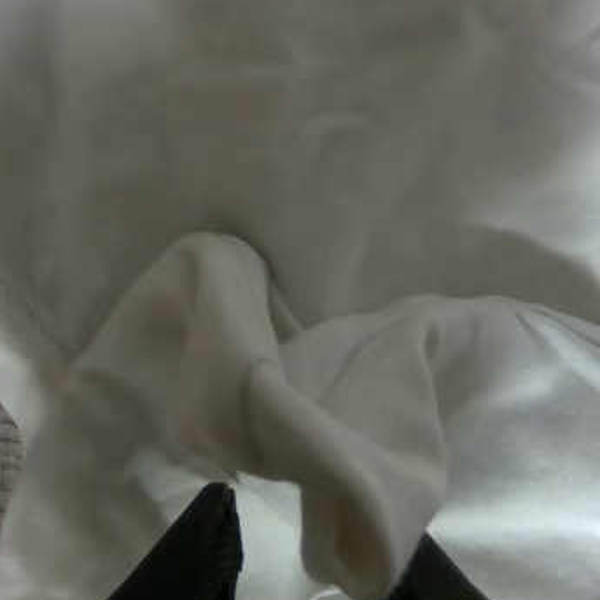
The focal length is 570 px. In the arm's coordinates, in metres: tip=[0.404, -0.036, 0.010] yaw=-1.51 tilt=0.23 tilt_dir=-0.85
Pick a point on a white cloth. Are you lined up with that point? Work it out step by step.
White cloth: at (562, 153)
Spot straight below the gripper: (285, 489)
Offset right in the image: about 0.056 m
Offset up in the image: about 0.058 m
Image right, in the arm's axes = (cos(yaw), sin(yaw)) = (cos(-1.51), sin(-1.51)) = (0.061, -0.998)
Image up, in the arm's axes = (-sin(yaw), cos(yaw)) = (0.998, 0.061)
Move = offset right * image right + offset up * image up = 0.056 * (0.061, -0.998) + 0.058 * (0.998, 0.061) = (0.061, -0.052) m
Goal = tip + move = (0.404, -0.036) + (0.061, -0.052) = (0.465, -0.088) m
Distance to move = sqrt(0.061^2 + (-0.052)^2) = 0.080 m
Lined up (within 0.02 m)? 0.080 >= 0.02, so no
